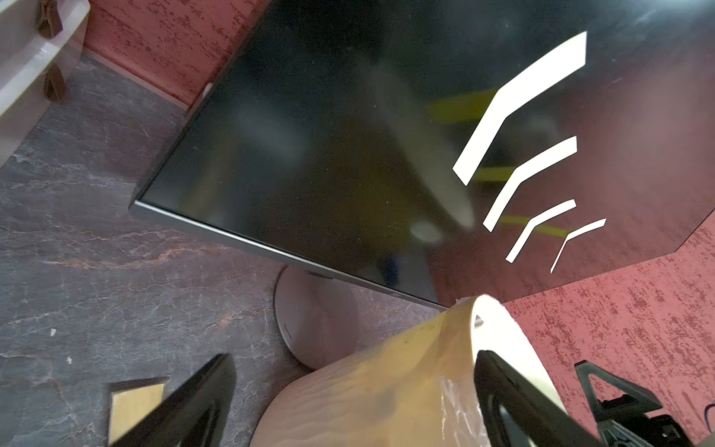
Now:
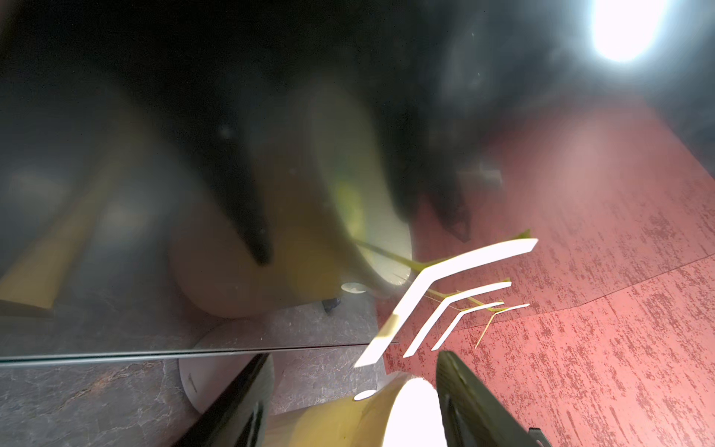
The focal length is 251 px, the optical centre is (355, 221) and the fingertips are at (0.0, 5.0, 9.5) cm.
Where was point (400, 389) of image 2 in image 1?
[473, 302]
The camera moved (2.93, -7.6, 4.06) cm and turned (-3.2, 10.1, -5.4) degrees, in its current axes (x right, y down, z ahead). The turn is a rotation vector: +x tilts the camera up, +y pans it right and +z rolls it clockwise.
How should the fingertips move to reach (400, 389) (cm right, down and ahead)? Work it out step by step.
In image 1: (473, 302)
Lens distortion: small
Corrected for the turn = (473, 302) rotated by (3.2, -10.1, 5.4) degrees = (415, 290)
Parallax in y = 290 - 389 = -99 px
Pixels from centre = 290 - 221 = 69 px
Depth = (focal length * move down - pixels from centre * move ahead) / parallax = (251 * (-7.6) - 69 * 4.06) / (-99) = (-1907.6 - 280.14) / (-99) = -2187.74 / (-99) = 22.1 cm
Right of the camera ~ 4.0 cm
Down from the camera ~ 13.9 cm
Offset = (right, down, depth) - fingertips = (4.0, 13.9, 22.1) - (0.0, 5.0, 9.5) = (4.0, 8.9, 12.6) cm
Is that point where the fingertips would close? no
